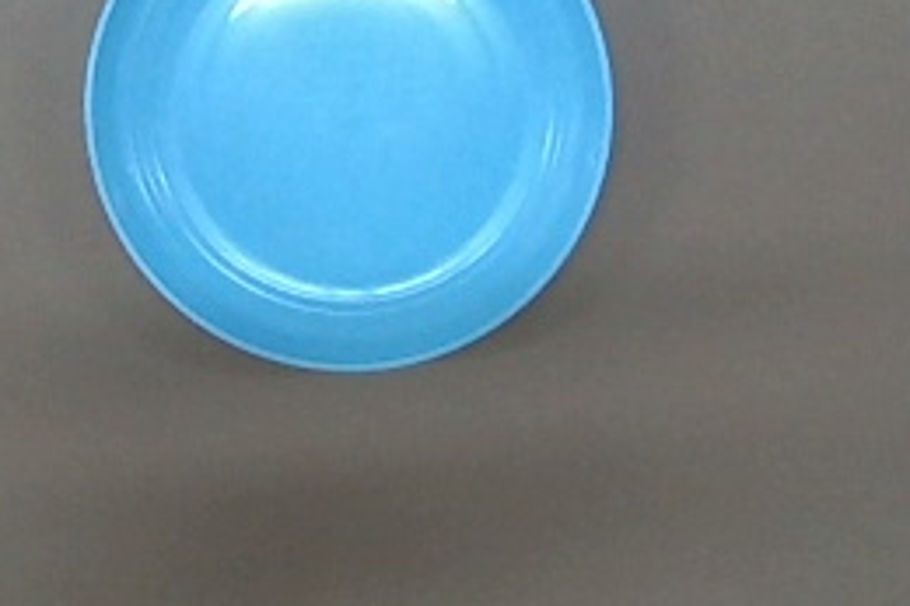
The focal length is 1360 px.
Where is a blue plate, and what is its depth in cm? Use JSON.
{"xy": [355, 106], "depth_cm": 52.7}
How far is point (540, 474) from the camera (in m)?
0.556
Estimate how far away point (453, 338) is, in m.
0.525
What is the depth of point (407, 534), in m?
0.559
